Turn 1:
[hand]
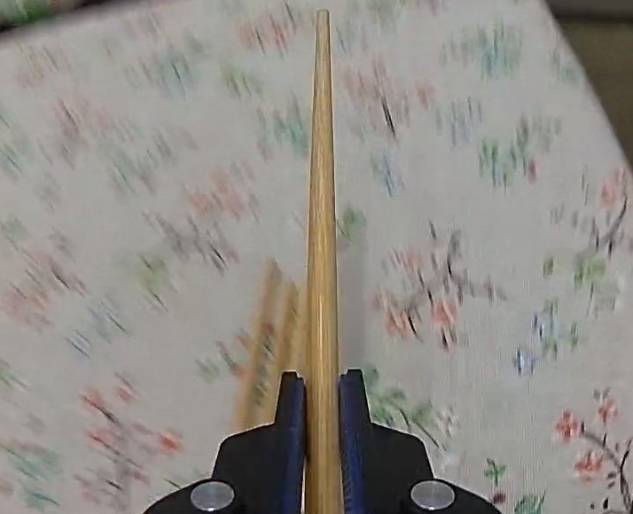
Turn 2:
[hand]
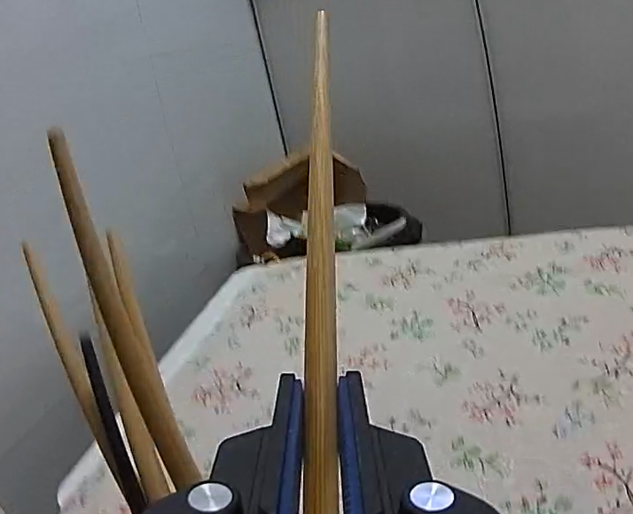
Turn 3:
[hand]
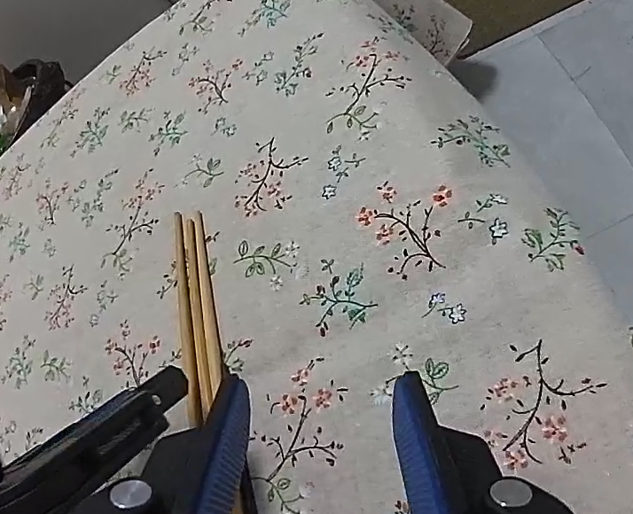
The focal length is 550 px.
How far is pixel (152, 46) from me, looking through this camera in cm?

approx. 48.4cm

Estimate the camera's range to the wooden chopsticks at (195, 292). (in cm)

approx. 33.7cm

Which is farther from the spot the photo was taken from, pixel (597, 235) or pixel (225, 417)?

pixel (597, 235)

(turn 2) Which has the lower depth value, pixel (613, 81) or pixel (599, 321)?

pixel (599, 321)

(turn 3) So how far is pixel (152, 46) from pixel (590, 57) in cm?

approx. 52.9cm

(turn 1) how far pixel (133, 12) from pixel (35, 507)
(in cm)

approx. 37.0cm

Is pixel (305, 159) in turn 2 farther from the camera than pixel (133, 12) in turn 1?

yes

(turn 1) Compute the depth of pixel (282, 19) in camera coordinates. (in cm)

approx. 35.0cm

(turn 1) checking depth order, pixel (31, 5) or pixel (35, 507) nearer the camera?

pixel (35, 507)

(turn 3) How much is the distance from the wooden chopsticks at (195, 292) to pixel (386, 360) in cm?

approx. 13.8cm

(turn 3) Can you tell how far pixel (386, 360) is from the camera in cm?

approx. 25.8cm

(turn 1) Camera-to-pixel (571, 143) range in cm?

approx. 25.6cm

